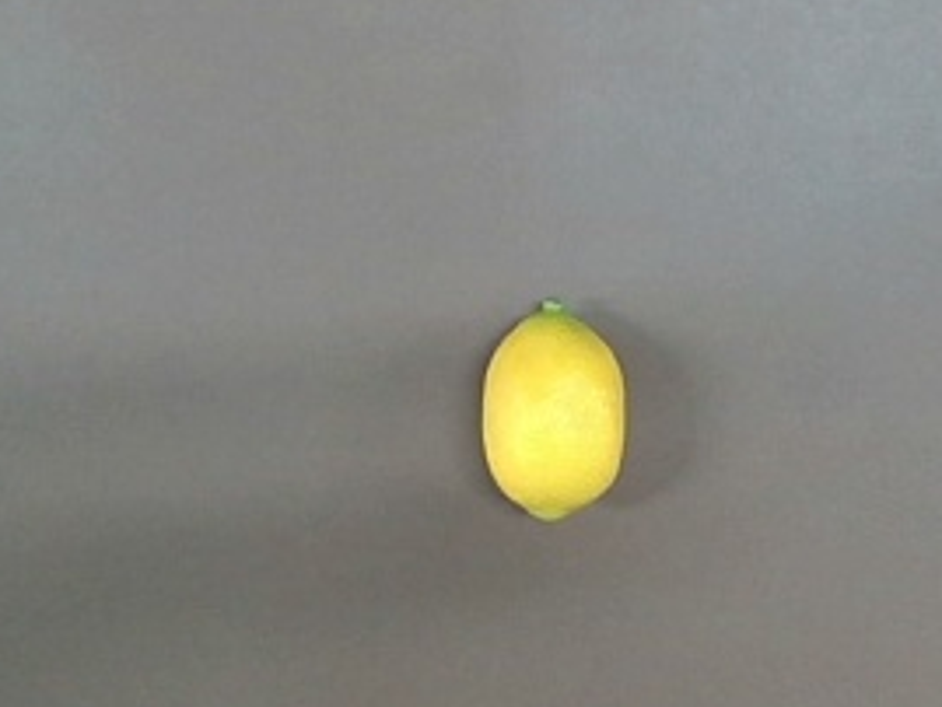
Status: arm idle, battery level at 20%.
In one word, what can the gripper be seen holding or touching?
Nothing

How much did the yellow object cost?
I can't tell its price from a photo.

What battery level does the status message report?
20%

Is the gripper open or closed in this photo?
The gripper isn't visible in this photo, so I can't tell whether it's open or closed.

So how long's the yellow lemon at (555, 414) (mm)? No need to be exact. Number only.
92

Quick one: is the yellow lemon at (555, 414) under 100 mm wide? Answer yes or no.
yes

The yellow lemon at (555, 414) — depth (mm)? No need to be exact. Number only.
555

